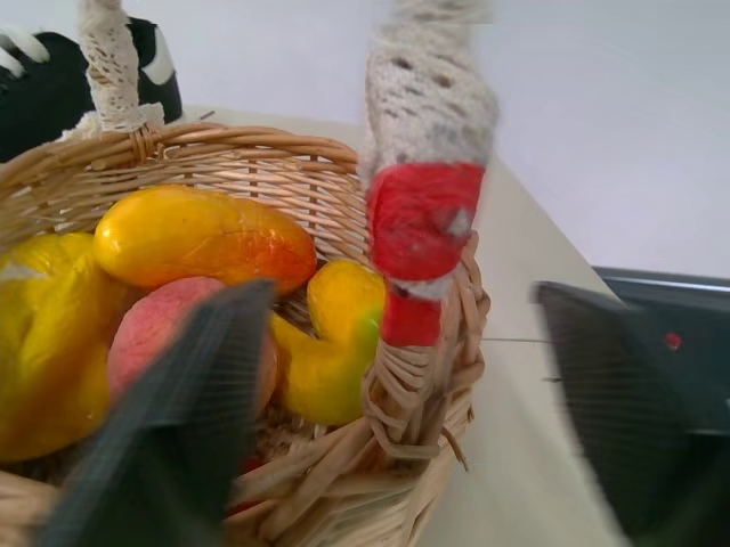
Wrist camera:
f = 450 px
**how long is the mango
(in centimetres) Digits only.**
9.7

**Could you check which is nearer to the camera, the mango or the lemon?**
lemon

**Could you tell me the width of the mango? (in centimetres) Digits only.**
3.9

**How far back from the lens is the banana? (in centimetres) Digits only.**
19.0

